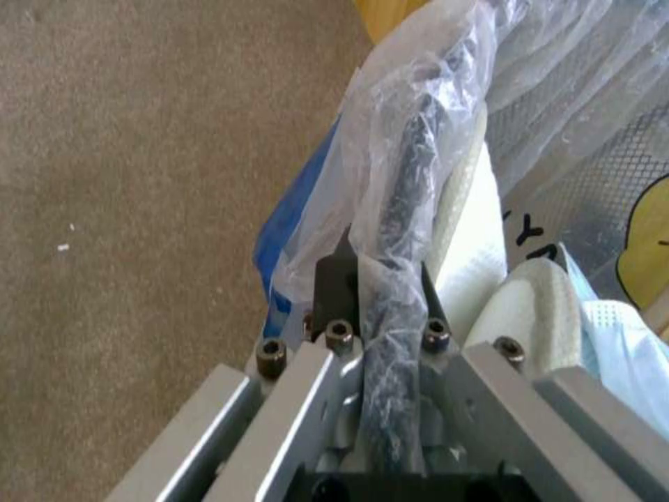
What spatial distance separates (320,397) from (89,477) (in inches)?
14.35

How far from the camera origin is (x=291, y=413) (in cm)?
7.5

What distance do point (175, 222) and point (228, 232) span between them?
67mm

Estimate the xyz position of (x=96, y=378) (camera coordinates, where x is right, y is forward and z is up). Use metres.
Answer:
(-0.251, 0.357, -0.100)

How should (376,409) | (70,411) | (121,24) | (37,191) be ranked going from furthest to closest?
(121,24) > (37,191) > (70,411) > (376,409)

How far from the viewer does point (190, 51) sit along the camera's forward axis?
0.529 metres

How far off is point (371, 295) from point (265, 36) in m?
0.549

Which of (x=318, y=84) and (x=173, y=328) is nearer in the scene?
(x=173, y=328)

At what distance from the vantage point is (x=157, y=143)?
1.524 feet

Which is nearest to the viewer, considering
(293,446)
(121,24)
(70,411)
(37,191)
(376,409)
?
(293,446)

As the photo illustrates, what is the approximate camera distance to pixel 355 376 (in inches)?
3.91

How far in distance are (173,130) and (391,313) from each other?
1.524 feet

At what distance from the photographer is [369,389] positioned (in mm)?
100

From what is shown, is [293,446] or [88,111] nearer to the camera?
[293,446]

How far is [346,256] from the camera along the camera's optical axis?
0.127 metres

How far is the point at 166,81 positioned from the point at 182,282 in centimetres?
25.0

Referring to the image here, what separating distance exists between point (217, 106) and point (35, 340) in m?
0.311

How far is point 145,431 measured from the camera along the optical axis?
34.6 cm

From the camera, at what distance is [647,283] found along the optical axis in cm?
20.3

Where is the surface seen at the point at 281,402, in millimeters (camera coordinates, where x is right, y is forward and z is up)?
(-12, 77, -25)

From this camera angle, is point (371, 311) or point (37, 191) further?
point (37, 191)

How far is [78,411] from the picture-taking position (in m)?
0.345

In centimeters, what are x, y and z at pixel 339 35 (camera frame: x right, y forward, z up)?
(1.2, 59.0, 28.5)
